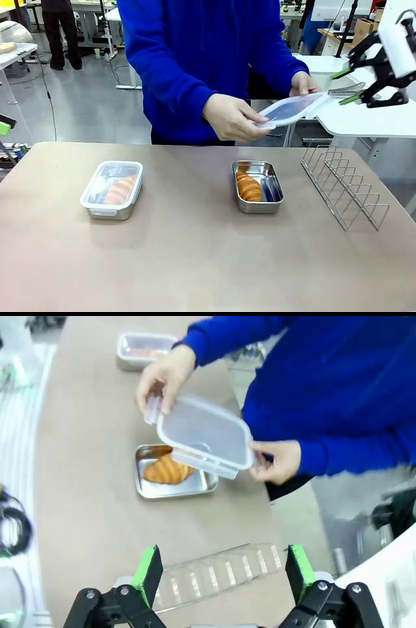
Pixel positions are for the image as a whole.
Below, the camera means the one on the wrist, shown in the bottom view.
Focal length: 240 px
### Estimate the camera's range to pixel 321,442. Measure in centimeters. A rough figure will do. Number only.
46

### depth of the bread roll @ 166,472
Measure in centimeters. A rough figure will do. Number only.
53

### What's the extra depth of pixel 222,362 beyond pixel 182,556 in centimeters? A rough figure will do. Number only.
28

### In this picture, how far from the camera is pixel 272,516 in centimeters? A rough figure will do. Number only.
62

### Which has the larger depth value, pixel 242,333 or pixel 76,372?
pixel 76,372

